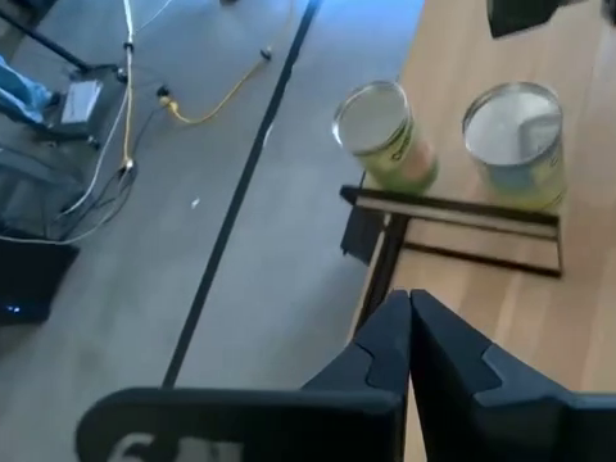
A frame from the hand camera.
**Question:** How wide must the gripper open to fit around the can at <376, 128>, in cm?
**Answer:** 6 cm

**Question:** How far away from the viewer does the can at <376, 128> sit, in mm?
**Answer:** 341 mm

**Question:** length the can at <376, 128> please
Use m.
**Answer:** 0.10 m

